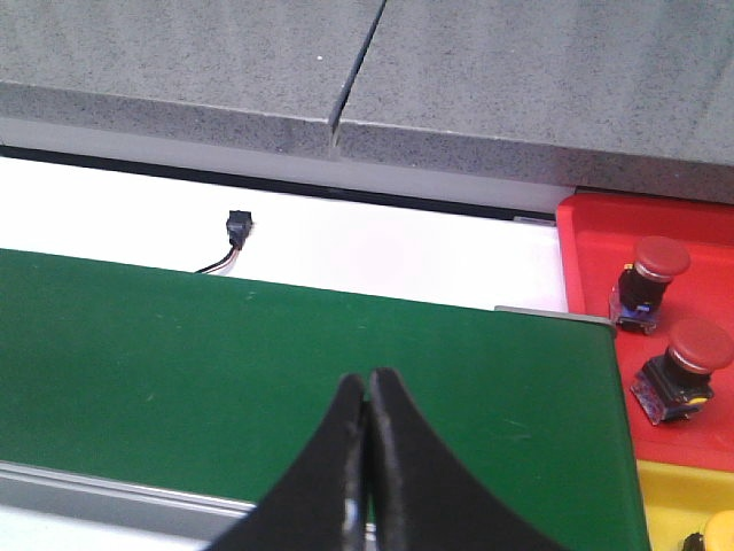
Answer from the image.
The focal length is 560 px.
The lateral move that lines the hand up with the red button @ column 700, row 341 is 8.0 in right.
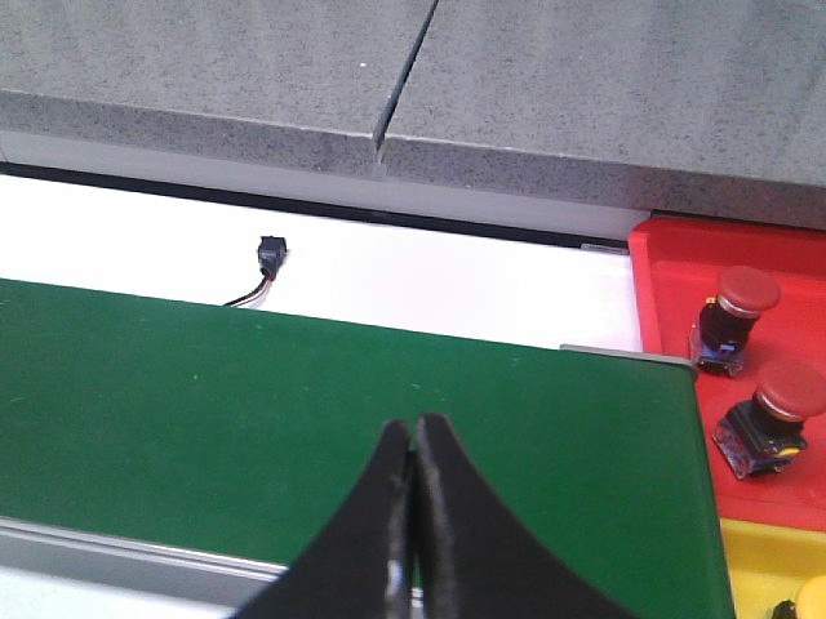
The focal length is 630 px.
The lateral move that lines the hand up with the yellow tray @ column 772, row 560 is 7.7 in right.
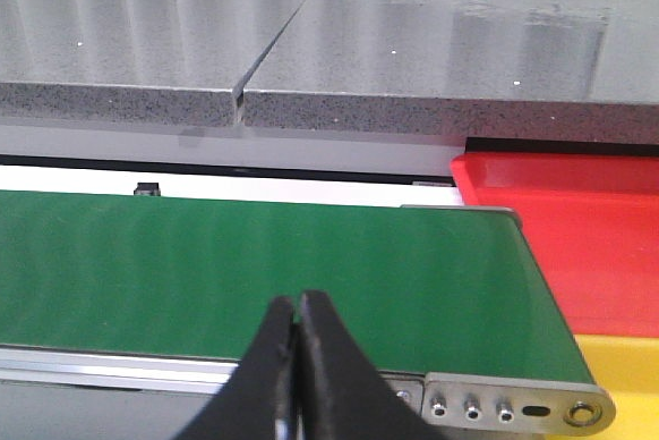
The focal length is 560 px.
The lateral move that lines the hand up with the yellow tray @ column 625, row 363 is 7.4 in right.
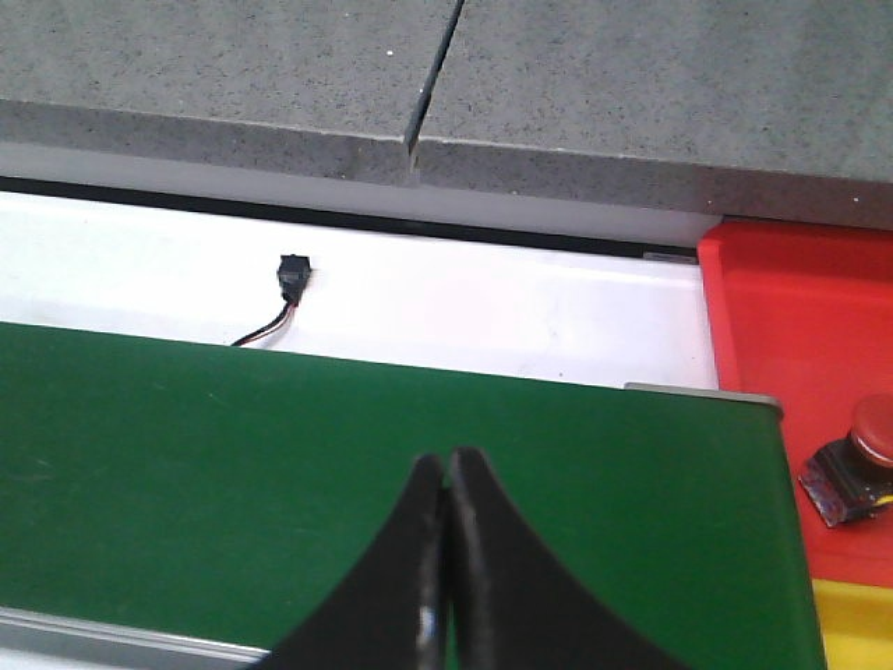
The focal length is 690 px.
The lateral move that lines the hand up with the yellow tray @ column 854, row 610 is 7.6 in right.
